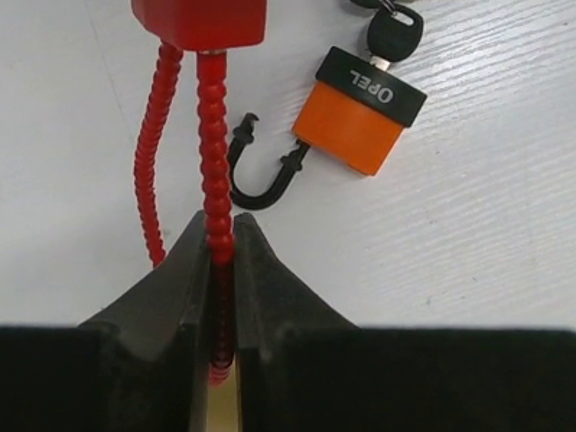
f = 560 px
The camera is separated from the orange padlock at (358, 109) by 236 millimetres.
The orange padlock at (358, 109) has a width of 41 millimetres.
